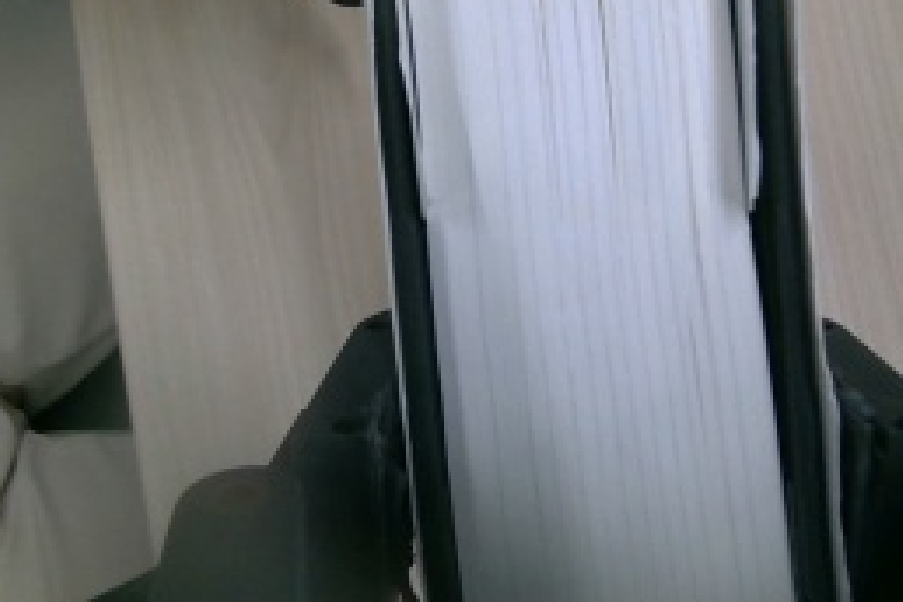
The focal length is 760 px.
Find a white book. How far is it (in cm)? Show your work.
Location: (572, 40)
Edges: (435, 323), (756, 294)
Size in pixels = √((756 - 435)² + (323 - 294)²) = 322 px
Real size ≈ 3.3 cm
Depth = focal length × real size / size in pixels = 760 × 3.3 / 322 = 7.8 cm
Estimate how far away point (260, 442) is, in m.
0.28
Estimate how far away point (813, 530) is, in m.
0.08
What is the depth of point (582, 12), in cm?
7.6
